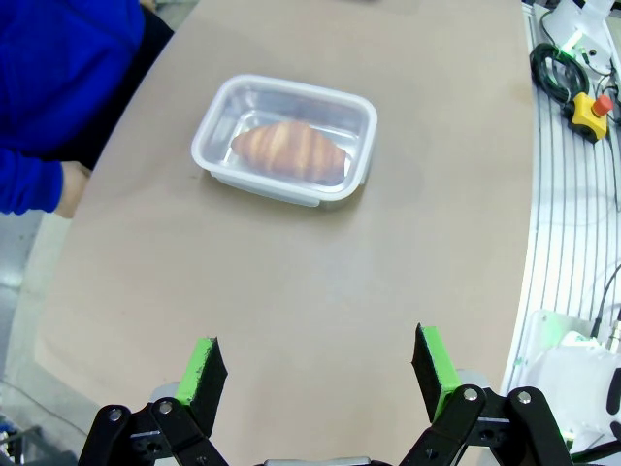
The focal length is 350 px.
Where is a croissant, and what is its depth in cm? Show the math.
Pixel: (285, 149)
Edge pixels: (235, 138), (344, 159)
Size in the image = √((344 − 235)² + (159 − 138)²) = 111 px
True size ≈ 13.5 cm
Distance from the camera = focal length × true size / size in the image = 350 × 13.5 / 111 = 42.6 cm
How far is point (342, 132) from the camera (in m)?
0.428
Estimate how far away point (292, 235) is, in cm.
40.2
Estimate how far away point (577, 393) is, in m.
0.381
